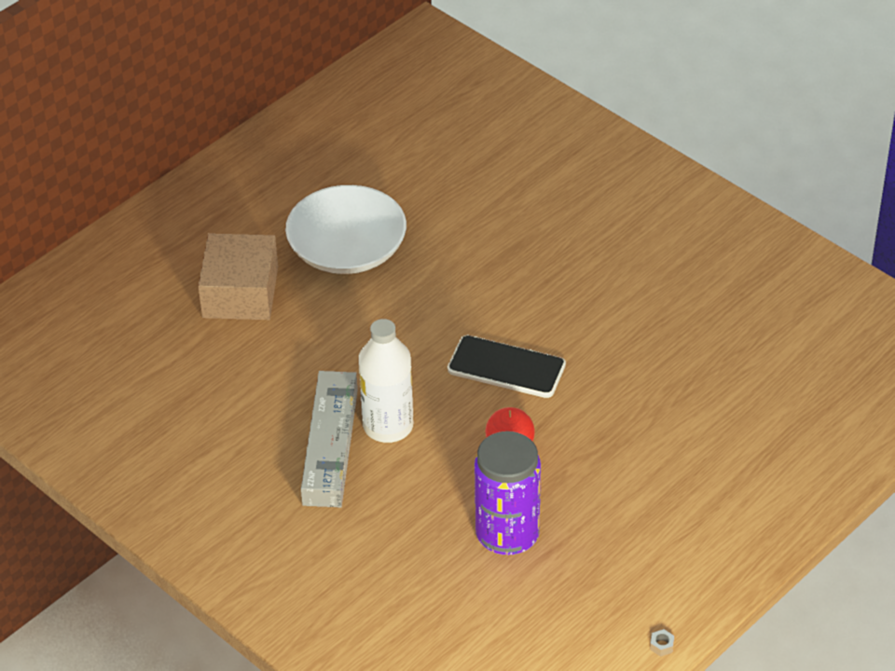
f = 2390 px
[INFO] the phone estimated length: 0.14 m
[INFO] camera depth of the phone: 3.09 m
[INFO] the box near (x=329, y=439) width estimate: 0.05 m
